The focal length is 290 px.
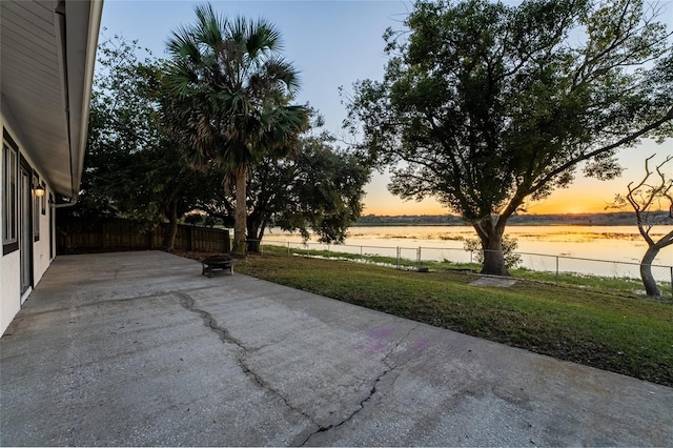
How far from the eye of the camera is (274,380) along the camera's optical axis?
2.34m

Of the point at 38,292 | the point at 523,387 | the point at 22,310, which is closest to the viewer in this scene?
the point at 523,387

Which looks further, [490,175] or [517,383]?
[490,175]

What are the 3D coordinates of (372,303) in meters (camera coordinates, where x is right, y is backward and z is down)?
(0.56, -4.53, 1.22)

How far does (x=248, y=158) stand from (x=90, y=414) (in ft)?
22.9

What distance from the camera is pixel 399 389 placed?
7.33 feet

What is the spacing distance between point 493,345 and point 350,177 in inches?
411

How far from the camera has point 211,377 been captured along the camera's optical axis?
237 cm

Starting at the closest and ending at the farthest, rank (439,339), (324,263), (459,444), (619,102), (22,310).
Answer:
(459,444) → (439,339) → (22,310) → (619,102) → (324,263)

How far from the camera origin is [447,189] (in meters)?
9.66

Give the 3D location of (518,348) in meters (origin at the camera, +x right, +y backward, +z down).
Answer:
(1.87, -3.03, 1.28)

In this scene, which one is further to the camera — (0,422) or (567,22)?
(567,22)

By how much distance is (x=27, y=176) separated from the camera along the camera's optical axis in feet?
18.1

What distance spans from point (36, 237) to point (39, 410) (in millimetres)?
6260

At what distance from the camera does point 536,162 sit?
8719 mm

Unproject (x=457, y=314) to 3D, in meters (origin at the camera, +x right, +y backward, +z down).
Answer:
(1.62, -3.93, 1.21)

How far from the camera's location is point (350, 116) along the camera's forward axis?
10.3 meters

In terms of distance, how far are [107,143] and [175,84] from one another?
5964 mm

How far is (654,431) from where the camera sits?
181 cm

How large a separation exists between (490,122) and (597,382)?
793cm

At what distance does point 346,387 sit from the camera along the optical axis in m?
2.25

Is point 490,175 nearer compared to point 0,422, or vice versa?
point 0,422

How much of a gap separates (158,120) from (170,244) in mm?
5608
